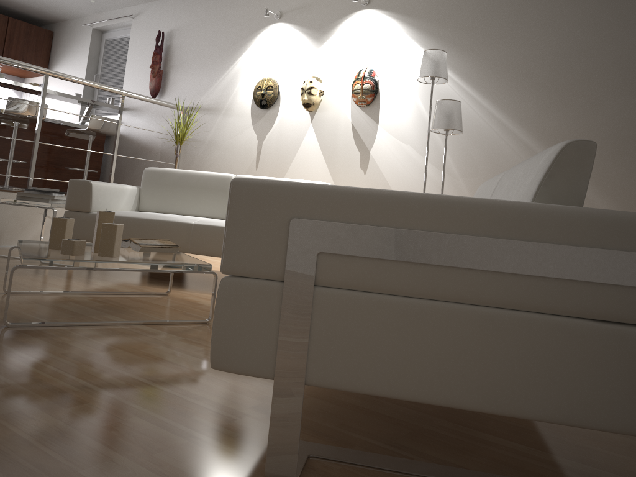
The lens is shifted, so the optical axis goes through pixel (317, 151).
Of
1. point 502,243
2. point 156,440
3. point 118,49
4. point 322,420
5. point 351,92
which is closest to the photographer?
point 502,243

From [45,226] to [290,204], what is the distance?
420 centimetres

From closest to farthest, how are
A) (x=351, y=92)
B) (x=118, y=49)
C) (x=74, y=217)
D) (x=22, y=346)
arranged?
(x=22, y=346) < (x=74, y=217) < (x=351, y=92) < (x=118, y=49)

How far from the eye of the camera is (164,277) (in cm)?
352

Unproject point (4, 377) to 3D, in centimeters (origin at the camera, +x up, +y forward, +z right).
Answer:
(-61, 146, -84)

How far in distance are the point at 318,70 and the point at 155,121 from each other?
2.23 m

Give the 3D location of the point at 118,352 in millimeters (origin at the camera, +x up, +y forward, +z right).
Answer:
(-662, 1790, -655)

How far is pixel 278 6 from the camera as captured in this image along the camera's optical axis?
5.29 m

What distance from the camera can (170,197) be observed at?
4.05 metres

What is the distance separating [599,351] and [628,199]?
2.79m

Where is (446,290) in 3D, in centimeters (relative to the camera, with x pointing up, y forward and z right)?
(-26, 103, 24)

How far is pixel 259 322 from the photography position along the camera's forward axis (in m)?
1.08

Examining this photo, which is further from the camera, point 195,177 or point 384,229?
point 195,177

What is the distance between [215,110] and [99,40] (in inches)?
106

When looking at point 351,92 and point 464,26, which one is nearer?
point 464,26

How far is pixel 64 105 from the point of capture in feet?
23.8

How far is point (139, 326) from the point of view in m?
2.17

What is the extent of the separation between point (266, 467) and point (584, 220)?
0.76 meters

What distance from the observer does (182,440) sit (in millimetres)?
1184

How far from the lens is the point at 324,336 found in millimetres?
1057

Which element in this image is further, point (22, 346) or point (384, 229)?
point (22, 346)

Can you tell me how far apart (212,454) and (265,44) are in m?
4.52

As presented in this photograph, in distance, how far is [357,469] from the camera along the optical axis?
3.71 feet
